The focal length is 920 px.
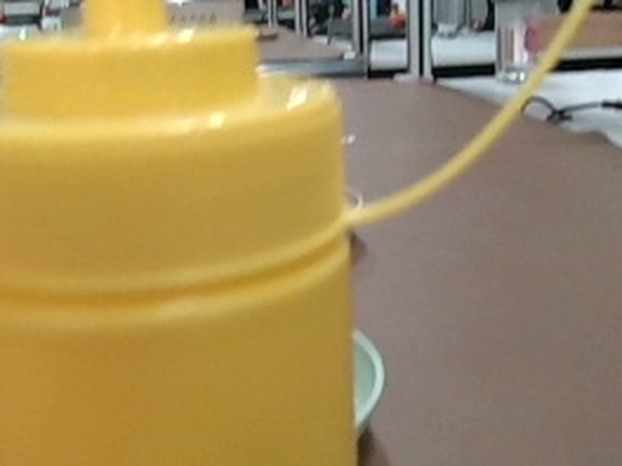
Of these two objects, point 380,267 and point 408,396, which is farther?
point 380,267

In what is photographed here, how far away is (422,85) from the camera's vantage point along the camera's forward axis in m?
1.666

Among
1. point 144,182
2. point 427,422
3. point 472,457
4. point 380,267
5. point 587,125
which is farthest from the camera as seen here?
point 587,125

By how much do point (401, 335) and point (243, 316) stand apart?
1.241 ft

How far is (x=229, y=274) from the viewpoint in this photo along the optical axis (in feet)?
0.374

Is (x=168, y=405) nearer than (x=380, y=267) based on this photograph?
Yes

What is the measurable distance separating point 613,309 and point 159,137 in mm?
450

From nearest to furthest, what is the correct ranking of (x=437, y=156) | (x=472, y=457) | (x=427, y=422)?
(x=472, y=457)
(x=427, y=422)
(x=437, y=156)

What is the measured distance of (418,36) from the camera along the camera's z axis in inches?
70.46

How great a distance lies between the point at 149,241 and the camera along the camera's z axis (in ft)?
0.361

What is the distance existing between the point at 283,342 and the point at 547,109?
4.034 ft

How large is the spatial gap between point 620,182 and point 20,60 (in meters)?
0.779

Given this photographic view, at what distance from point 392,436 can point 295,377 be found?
26.4cm

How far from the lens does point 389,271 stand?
0.596 meters

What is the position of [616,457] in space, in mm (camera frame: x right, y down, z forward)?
(117, 86, 355)

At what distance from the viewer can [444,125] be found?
1188 mm

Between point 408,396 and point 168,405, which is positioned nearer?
point 168,405

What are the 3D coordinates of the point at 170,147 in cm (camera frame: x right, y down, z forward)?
(-1.7, -1.0, 10.8)

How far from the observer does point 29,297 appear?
11.4cm

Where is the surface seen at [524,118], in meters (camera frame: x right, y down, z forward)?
(0.279, -0.151, 1.216)

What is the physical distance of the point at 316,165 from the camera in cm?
12.0

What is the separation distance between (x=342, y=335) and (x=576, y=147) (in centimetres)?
92.7

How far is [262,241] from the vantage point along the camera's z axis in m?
0.115
